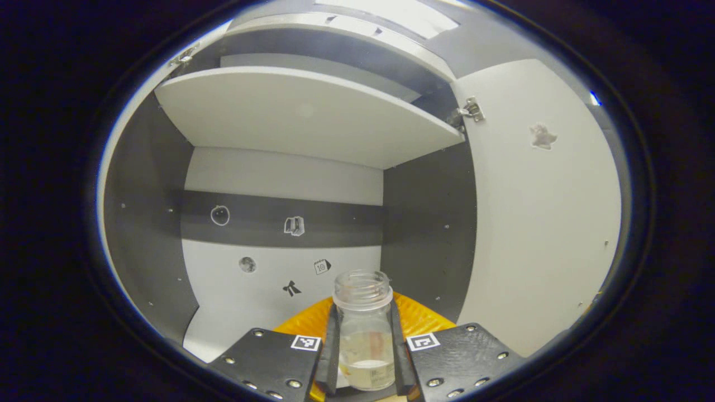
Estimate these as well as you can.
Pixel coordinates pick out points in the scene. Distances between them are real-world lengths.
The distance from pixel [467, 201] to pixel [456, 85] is 11 inches.
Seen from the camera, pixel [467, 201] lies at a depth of 10 inches.
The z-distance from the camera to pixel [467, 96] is 9 inches.
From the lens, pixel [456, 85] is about 10 inches away.
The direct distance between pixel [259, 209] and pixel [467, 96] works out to 19 inches.
